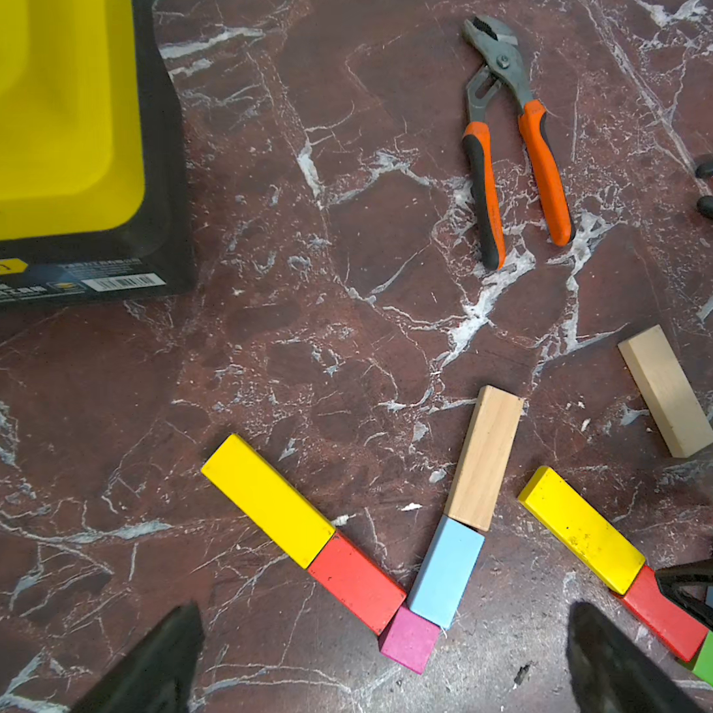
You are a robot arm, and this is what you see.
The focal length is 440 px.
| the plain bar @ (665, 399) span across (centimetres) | 3.5 |
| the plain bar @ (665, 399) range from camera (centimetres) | 32.5 |
